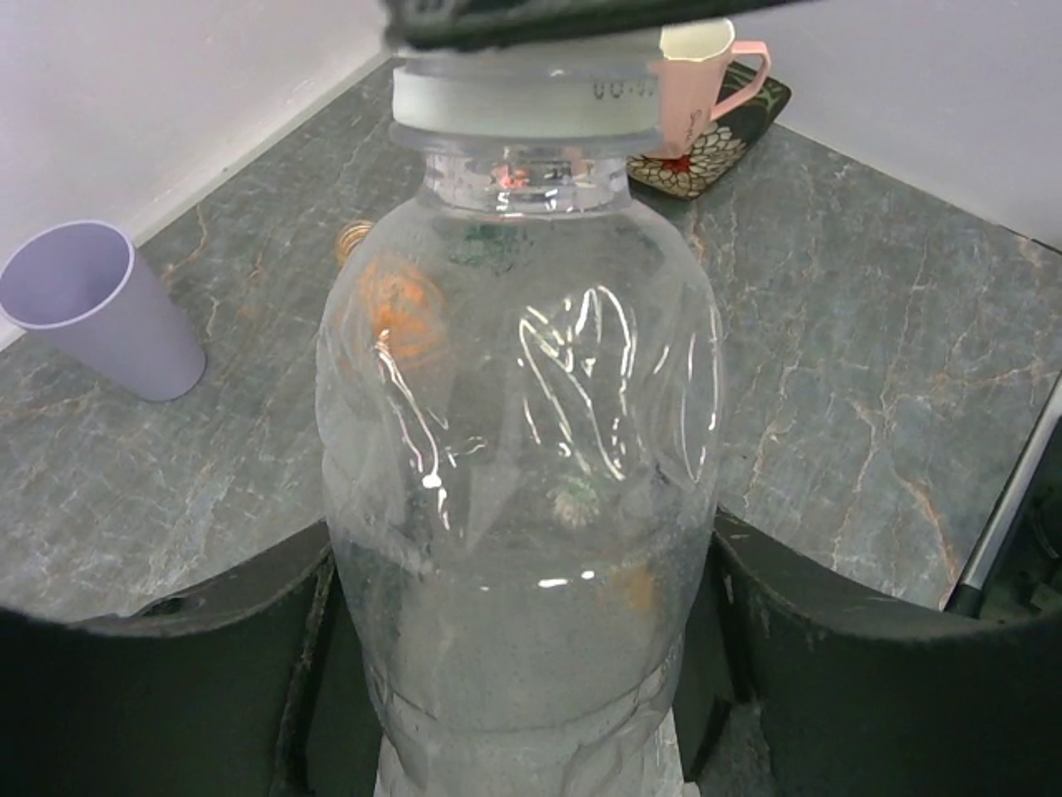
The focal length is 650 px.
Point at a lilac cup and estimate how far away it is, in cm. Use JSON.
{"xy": [78, 286], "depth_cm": 46.1}
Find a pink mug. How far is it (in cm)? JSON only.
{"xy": [702, 48], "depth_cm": 52.6}
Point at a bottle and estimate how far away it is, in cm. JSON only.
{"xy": [521, 369], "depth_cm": 6.9}
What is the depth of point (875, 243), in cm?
57.1
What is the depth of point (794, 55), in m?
0.627
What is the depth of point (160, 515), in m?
0.473
